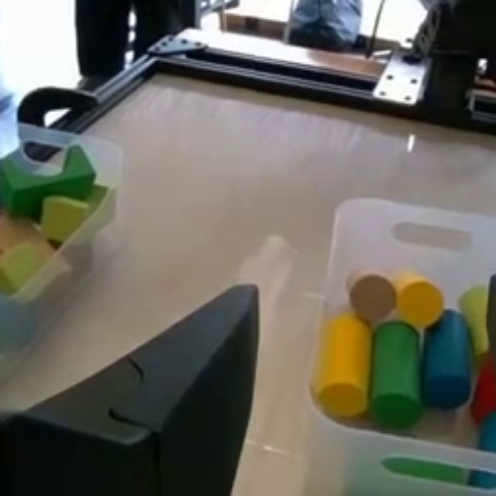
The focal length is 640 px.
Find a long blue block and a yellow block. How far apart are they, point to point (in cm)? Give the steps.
Long blue block: at (446, 354), depth ≈ 38.7 cm
Yellow block: at (340, 377), depth ≈ 36.9 cm
Difference across the image ≈ 6.7 cm
Depth difference = 38.7 - 36.9 = 1.8 cm
Straight-line distance = sqrt(difference across the image^2 + depth difference^2) = sqrt(6.7^2 + 1.8^2) = 6.9 cm
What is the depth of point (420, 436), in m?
0.374
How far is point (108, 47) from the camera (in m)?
2.598
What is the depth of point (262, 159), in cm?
64.3
